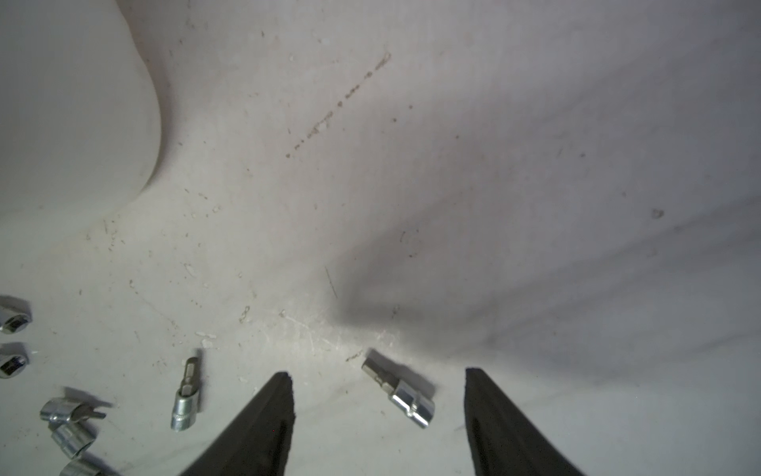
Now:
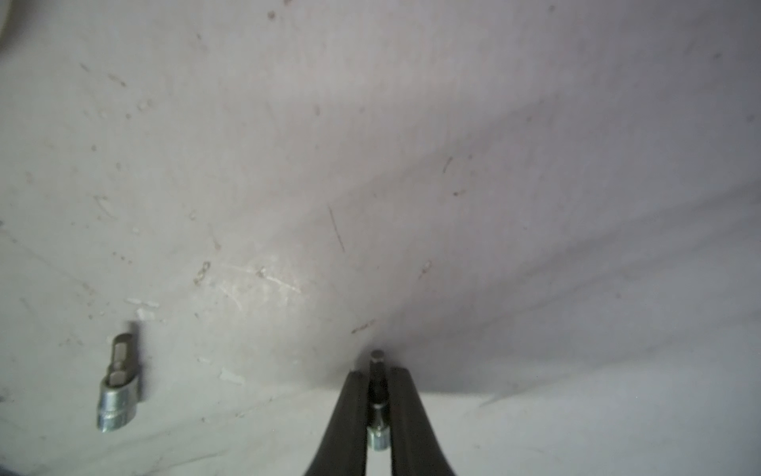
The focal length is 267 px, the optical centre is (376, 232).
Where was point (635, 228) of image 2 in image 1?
[554, 277]
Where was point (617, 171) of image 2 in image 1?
[528, 236]
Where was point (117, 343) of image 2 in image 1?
[188, 363]
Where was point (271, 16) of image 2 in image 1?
[287, 155]
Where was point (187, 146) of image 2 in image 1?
[239, 231]
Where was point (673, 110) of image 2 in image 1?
[560, 192]
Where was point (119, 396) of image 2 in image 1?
[187, 404]
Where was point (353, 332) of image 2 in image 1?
[347, 360]
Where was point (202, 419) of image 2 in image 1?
hidden
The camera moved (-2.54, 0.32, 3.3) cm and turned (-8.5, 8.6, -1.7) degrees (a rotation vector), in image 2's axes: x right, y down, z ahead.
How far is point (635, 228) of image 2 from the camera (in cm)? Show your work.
Match in image 1: (554, 277)
Lens distortion: small
With the camera's turn undone = (554, 277) rotated by (8.5, -8.6, 1.7) degrees = (498, 239)
Disparity in x = 498 - 635 = -137 px
Pixels from centre = 498 - 376 = 122 px
Depth = (focal length * move right - pixels from centre * move ahead) / disparity = (267 * (-2.54) - 122 * 3.3) / (-137) = (-678.18 - 402.6) / (-137) = -1080.78 / (-137) = 7.9 cm
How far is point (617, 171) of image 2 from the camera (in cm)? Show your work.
Match in image 1: (528, 236)
Lens distortion: small
With the camera's turn undone = (528, 236) rotated by (8.5, -8.6, 1.7) degrees = (480, 201)
Disparity in x = 480 - 617 = -137 px
Pixels from centre = 480 - 376 = 104 px
Depth = (focal length * move right - pixels from centre * move ahead) / disparity = (267 * (-2.54) - 104 * 3.3) / (-137) = (-678.18 - 343.2) / (-137) = -1021.38 / (-137) = 7.5 cm
